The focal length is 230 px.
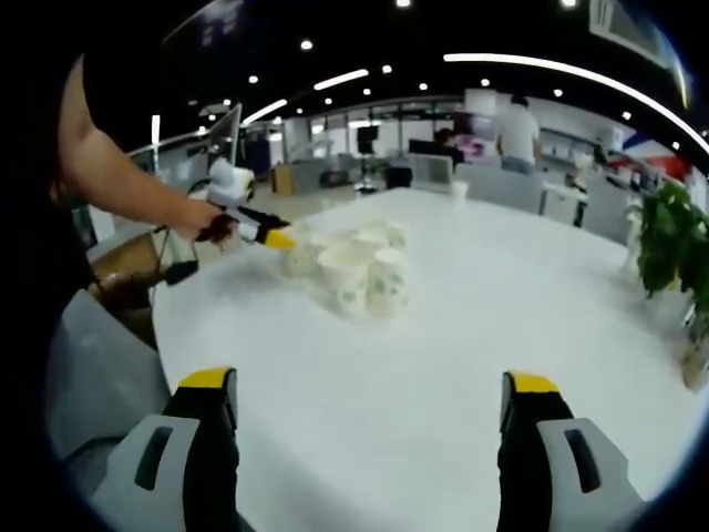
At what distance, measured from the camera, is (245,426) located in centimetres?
17.4

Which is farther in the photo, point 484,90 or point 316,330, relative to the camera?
point 484,90

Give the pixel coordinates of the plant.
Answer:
(665, 237)

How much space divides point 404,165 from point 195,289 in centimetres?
466.3

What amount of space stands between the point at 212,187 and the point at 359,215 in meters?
0.51

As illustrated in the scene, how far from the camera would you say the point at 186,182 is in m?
4.22

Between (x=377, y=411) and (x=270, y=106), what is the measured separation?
20.643 ft

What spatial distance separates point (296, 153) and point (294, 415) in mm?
5838

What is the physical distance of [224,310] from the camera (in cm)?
34.1

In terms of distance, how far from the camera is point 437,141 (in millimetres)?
2145

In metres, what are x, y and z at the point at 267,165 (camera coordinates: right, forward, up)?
(-2.336, 4.922, 2.495)

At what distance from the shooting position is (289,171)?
14.728 feet

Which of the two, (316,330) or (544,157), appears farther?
(544,157)

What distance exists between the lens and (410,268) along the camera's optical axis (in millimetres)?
441

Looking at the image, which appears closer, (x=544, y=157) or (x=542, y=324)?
(x=542, y=324)

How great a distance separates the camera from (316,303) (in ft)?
1.18

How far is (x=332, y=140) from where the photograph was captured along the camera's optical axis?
16.492ft

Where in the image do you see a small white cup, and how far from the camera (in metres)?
(460, 191), 0.873 metres

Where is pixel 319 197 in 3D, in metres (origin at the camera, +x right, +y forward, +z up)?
(-0.884, 4.419, 1.405)
